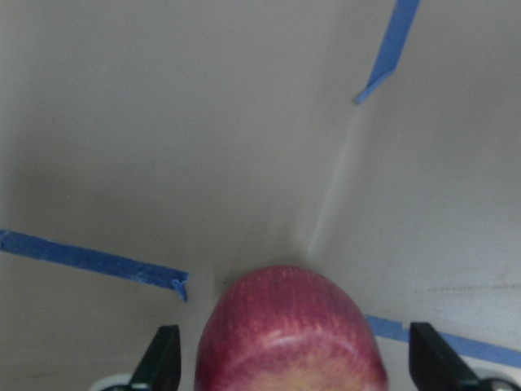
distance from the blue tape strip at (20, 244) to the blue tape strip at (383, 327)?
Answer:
Measured point to point, the blue tape strip at (20, 244) and the blue tape strip at (383, 327) are 0.174 meters apart.
